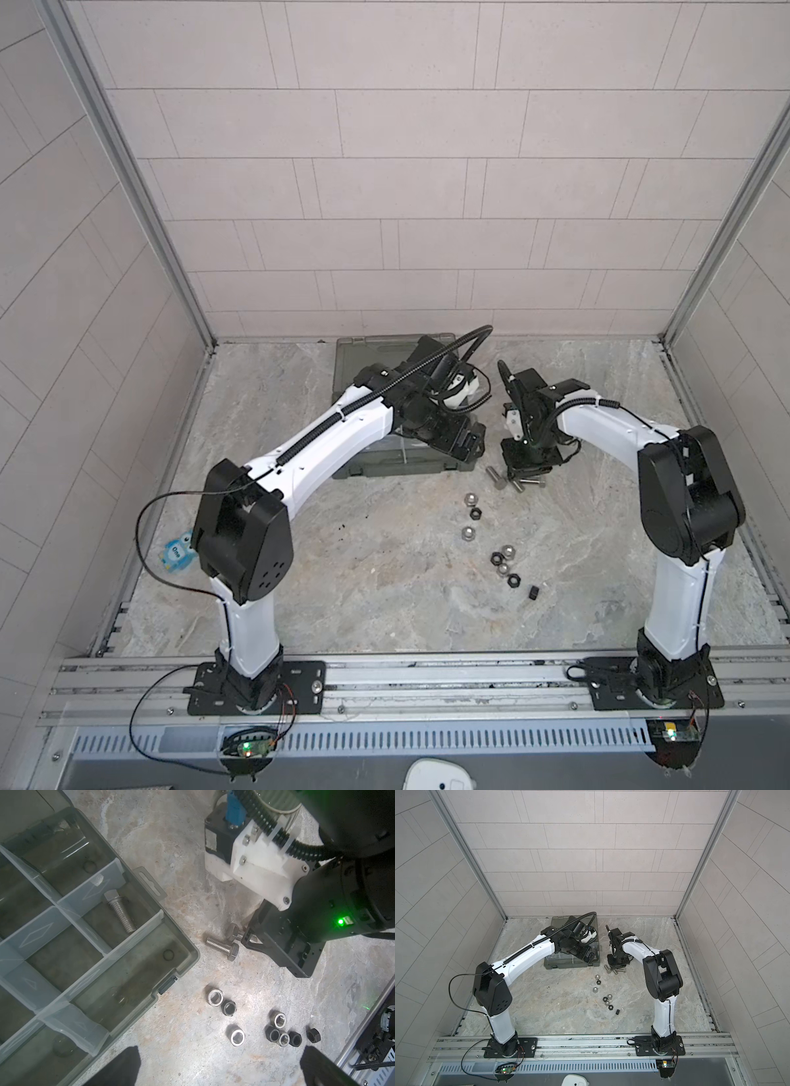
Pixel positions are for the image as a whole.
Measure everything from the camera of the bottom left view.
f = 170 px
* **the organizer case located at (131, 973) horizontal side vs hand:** left
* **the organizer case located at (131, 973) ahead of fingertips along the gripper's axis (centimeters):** 13.6
